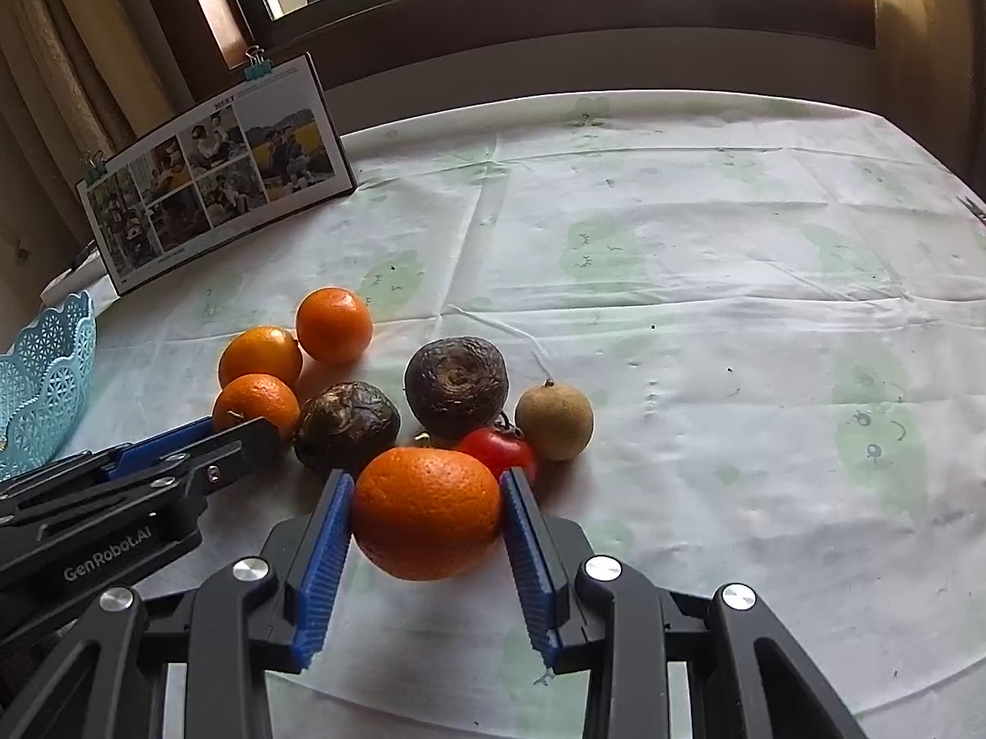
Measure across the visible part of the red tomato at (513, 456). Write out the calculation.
Physical size ~ 2.4 cm
Endpoints: (475, 430), (536, 472)
Size in the image = sqrt((536 - 475)**2 + (472 - 430)**2) = 74 px
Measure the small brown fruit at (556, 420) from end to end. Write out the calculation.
Physical size ~ 2.4 cm
Endpoints: (526, 440), (587, 400)
Size in the image = sqrt((587 - 526)**2 + (440 - 400)**2) = 73 px
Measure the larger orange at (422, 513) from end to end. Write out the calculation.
Physical size ~ 3.6 cm
Endpoints: (351, 513), (499, 513)
Size in the image = 499 - 351 = 148 px
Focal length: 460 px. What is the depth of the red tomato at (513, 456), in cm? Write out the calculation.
Distance = focal length * physical size / size in the image = 460 * 2.4 / 74 = 14.9 cm
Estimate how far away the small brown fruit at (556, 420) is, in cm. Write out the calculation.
Distance = focal length * physical size / size in the image = 460 * 2.4 / 73 = 15.1 cm
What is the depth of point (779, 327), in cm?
15.7
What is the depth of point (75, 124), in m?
0.61
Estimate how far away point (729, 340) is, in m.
0.16
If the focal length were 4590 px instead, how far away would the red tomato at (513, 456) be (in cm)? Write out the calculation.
Distance = focal length * physical size / size in the image = 4590 * 2.4 / 74 = 148.9 cm
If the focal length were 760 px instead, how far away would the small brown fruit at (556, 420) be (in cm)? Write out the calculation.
Distance = focal length * physical size / size in the image = 760 * 2.4 / 73 = 25.0 cm
